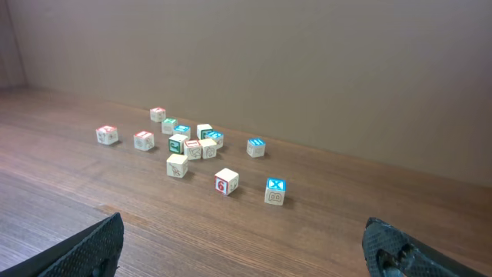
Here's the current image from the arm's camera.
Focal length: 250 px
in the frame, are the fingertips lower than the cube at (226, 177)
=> Yes
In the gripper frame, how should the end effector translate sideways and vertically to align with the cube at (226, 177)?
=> Left by 3.0 cm; down by 15.9 cm
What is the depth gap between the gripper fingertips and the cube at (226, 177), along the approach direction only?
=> 27.6 cm
